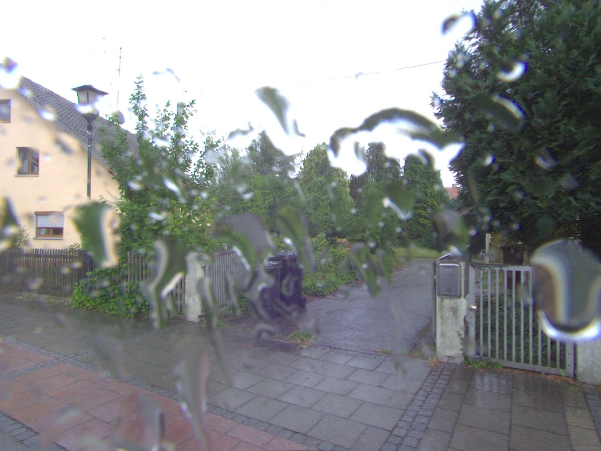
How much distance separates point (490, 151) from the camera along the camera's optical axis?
164 inches

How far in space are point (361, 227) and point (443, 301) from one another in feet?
48.1

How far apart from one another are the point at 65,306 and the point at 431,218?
34439mm

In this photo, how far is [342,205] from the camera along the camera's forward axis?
2109 cm

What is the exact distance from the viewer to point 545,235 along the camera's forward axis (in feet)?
15.0

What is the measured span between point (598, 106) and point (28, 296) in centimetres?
1042

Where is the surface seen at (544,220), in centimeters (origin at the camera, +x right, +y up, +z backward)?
(261, 5, -394)

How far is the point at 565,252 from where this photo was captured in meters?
4.22

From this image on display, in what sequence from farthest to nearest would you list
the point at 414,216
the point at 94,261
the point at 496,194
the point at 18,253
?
1. the point at 414,216
2. the point at 18,253
3. the point at 94,261
4. the point at 496,194

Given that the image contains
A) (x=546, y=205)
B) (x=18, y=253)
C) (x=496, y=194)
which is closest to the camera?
(x=546, y=205)

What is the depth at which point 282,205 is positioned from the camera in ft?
44.5

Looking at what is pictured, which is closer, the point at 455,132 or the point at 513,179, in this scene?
the point at 513,179

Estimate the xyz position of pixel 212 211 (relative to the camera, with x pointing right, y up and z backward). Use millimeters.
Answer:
(-1613, 247, -6800)

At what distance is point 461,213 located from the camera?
23965 millimetres

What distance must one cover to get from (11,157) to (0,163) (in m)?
0.62

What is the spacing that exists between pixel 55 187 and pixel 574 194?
17.7m

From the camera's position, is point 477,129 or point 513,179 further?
point 477,129

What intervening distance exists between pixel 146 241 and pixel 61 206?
1160 cm

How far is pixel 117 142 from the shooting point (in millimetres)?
7409

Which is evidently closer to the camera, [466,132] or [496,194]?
[496,194]

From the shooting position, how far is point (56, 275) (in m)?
7.90

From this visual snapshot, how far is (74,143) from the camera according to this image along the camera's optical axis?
51.3 ft

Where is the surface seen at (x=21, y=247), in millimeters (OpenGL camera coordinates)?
(-7672, -591, -10146)
